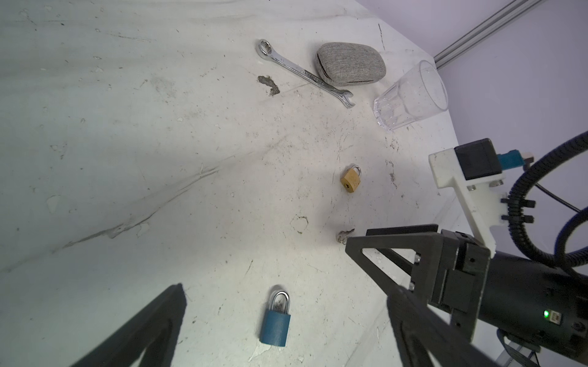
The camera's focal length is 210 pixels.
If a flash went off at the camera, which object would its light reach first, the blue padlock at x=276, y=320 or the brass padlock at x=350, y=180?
The blue padlock.

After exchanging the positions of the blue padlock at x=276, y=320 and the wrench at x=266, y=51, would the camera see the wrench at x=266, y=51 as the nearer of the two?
Yes.

